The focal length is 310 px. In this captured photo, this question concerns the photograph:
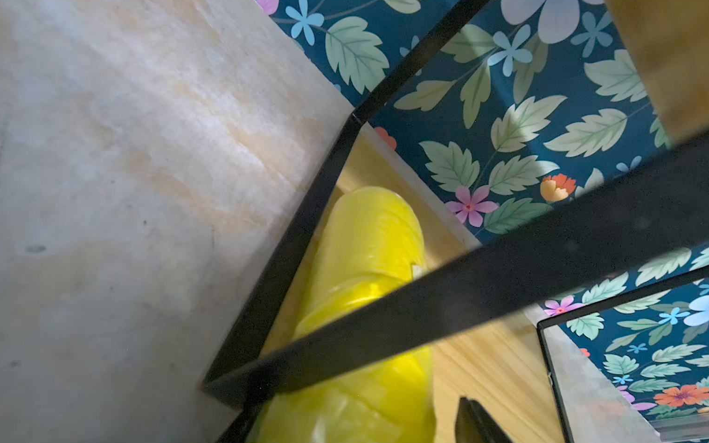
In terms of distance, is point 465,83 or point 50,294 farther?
point 465,83

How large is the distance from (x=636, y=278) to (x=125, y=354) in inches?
22.06

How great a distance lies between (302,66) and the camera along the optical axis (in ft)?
0.850

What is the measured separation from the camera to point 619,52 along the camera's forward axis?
0.266m

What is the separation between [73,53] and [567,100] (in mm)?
360

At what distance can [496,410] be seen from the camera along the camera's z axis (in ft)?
0.643

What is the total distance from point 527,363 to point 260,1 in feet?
1.264

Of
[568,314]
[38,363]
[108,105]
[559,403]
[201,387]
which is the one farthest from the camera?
[568,314]

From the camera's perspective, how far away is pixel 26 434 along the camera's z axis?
2.92 inches

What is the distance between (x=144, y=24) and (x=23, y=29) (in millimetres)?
53

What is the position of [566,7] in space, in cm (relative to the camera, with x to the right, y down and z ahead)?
(17.2, -16.2, 25.4)

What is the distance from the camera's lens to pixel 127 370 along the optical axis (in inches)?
3.63

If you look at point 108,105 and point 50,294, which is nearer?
point 50,294

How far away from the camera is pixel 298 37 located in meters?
0.300

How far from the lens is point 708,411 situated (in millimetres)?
585

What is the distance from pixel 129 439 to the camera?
0.085m

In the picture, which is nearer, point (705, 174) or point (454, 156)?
point (705, 174)

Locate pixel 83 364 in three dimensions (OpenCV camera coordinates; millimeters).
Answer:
(-74, 37, 87)

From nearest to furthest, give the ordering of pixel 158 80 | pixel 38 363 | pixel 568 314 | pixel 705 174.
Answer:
pixel 705 174 → pixel 38 363 → pixel 158 80 → pixel 568 314

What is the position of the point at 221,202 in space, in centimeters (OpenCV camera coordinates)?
(-5.9, -0.7, 14.3)

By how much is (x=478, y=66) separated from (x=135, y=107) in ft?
0.896

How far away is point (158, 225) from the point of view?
120 mm

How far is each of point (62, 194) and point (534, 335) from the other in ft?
1.233
